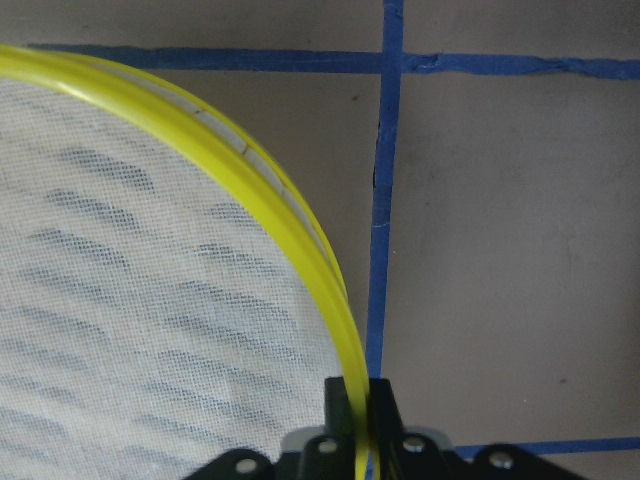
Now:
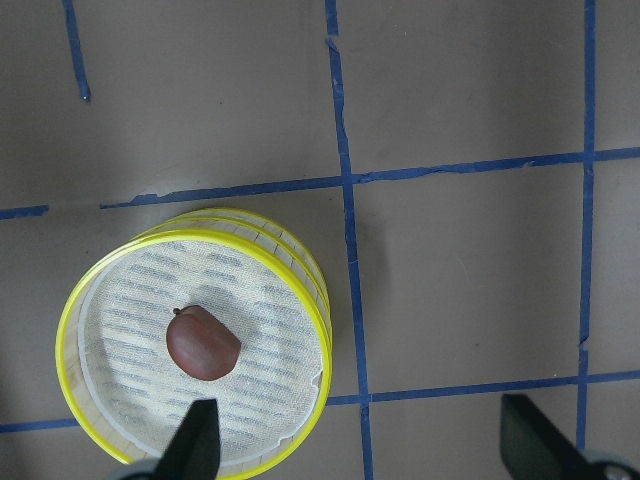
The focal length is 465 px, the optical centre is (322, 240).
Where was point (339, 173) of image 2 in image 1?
[379, 47]
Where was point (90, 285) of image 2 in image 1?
out of view
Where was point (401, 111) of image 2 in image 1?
out of view
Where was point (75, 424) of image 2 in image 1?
out of view
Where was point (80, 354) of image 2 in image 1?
out of view
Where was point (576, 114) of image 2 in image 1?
out of view
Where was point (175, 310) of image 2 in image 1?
out of view
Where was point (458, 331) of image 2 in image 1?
[540, 359]
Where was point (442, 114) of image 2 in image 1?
out of view
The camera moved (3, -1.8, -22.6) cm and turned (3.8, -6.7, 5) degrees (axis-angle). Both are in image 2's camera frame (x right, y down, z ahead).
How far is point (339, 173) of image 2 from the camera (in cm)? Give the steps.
In image 1: (379, 47)
Lens distortion: small
Without the rotation = (379, 47) rotated by (-3.8, 6.7, -5) degrees = (417, 72)
Shift in y = 72 - 173 = -101 px
Pixels from centre = 72 - 240 = -168 px
Depth = (focal length · move down - pixels from centre · move ahead) / shift = (465 · (-1.8) - (-168) · (-22.6)) / (-101) = (-837 - 3796.8) / (-101) = -4633.8 / (-101) = 45.9 cm
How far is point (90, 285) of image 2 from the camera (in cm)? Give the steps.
In image 1: out of view, so can't triangulate
Estimated depth ≈ 37.4 cm
